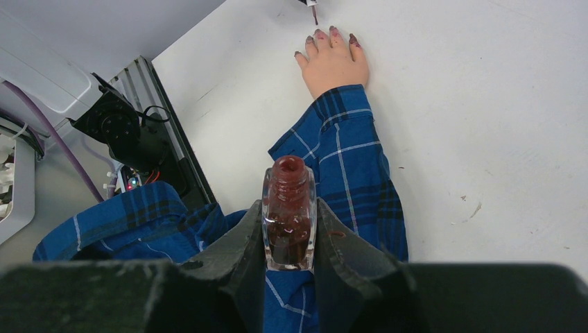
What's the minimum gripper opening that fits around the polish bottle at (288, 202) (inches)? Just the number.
0.8

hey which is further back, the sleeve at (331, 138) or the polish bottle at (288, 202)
sleeve

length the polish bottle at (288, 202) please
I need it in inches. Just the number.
1.8

